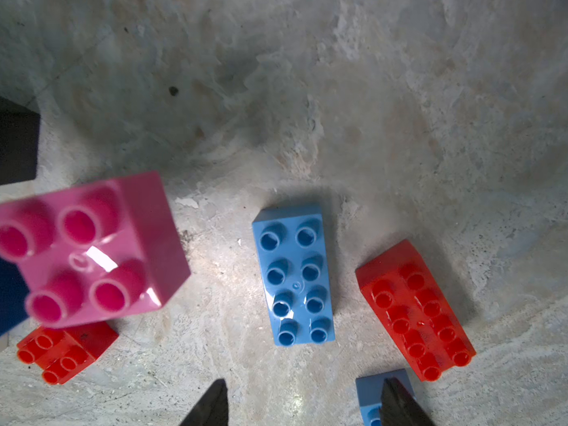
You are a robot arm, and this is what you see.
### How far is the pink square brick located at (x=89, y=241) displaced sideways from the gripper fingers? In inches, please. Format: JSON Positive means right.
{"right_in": -2.0}

